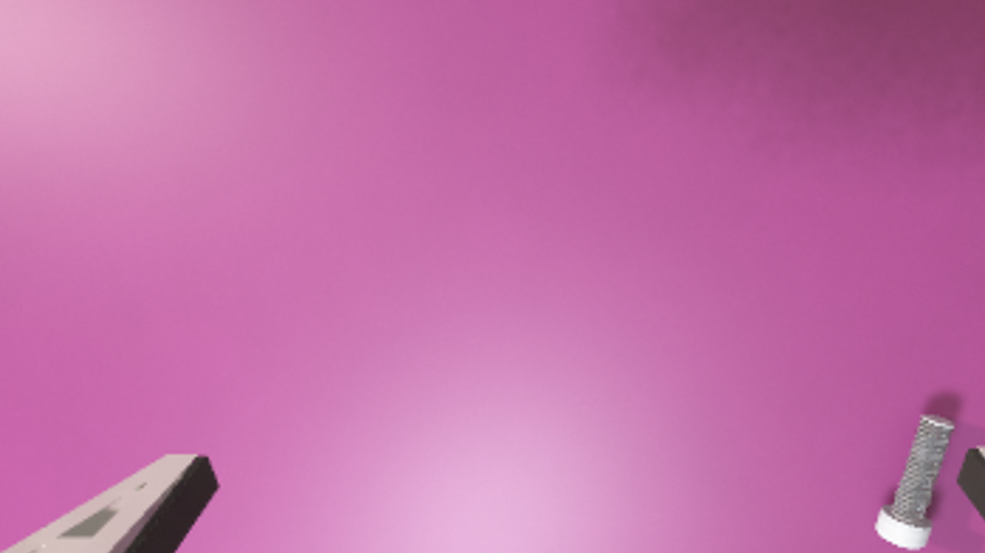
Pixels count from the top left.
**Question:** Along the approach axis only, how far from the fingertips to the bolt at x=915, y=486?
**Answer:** 5.9 centimetres

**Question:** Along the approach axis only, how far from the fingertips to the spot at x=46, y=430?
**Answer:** 12.4 centimetres

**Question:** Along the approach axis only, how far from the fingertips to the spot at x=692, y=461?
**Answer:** 7.9 centimetres

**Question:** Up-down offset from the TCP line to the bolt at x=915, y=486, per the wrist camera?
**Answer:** down: 5.6 centimetres

